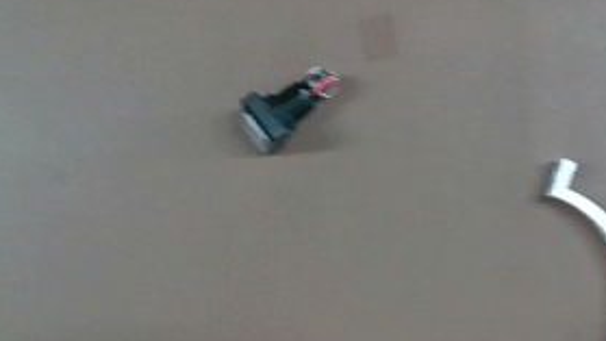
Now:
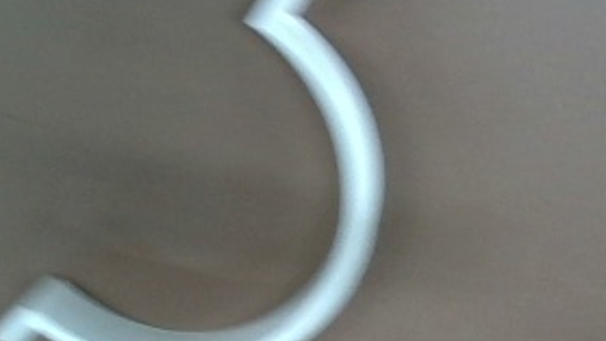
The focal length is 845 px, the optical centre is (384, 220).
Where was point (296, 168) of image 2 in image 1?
[585, 275]
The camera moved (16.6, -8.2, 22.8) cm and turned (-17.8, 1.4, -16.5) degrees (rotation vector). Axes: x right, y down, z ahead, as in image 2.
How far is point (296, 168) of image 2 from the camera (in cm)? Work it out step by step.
In image 1: (585, 275)
Lens distortion: small
Corrected for the turn = (585, 275) rotated by (17.8, -1.4, 16.5) degrees = (581, 66)
Disparity in x = 581 − 296 = 285 px
Pixels from centre = 581 − 384 = 197 px
Depth = (focal length × move right − pixels from centre × move ahead) ÷ disparity = (845 × 16.6 − 197 × 22.8) ÷ 285 = (14027 − 4491.6) ÷ 285 = 9535.4 ÷ 285 = 33.5 cm
